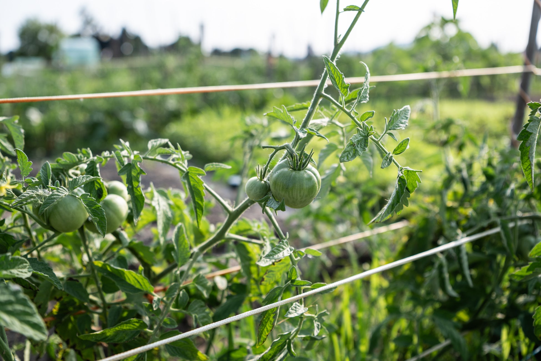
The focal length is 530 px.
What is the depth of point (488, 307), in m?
1.025
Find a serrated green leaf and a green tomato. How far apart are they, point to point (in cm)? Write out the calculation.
Serrated green leaf: pixel (117, 332), depth ~ 72.0 cm
Green tomato: pixel (295, 184), depth ~ 61.8 cm
Gap in the image plane ~ 30.8 cm
Depth gap = 72.0 - 61.8 = 10.2 cm
Distance = sqrt(gap in the image plane**2 + depth gap**2) = sqrt(30.8**2 + 10.2**2) = 32.4 cm
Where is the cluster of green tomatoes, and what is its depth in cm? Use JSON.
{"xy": [79, 215], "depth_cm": 68.2}
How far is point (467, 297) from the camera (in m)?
1.033
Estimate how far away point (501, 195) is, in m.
0.975
